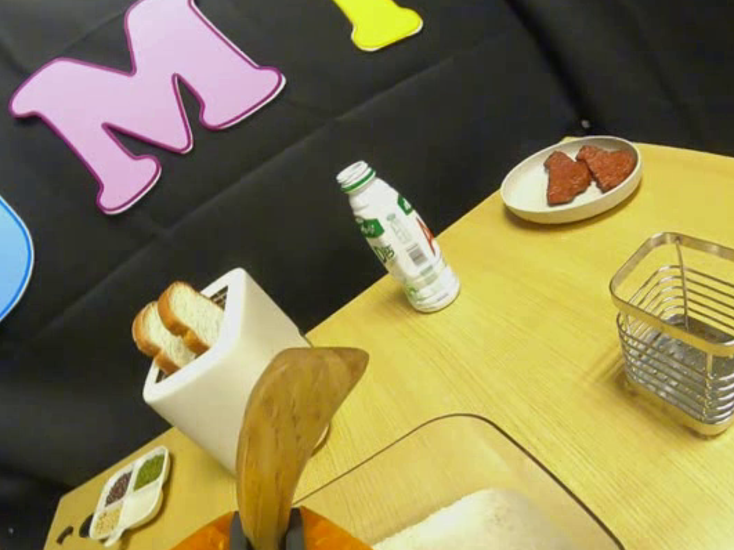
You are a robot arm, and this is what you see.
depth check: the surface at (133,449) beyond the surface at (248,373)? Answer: Yes.
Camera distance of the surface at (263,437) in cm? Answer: Approx. 11.2 centimetres.
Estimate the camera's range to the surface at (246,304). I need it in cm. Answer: Approx. 43.7 centimetres.
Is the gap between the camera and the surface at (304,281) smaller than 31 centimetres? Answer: No.
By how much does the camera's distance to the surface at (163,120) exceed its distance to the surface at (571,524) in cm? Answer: Approx. 36.1 centimetres.
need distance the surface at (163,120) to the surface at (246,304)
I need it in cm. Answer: Approx. 37.9 centimetres.
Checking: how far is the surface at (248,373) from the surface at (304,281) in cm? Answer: Approx. 35.8 centimetres.
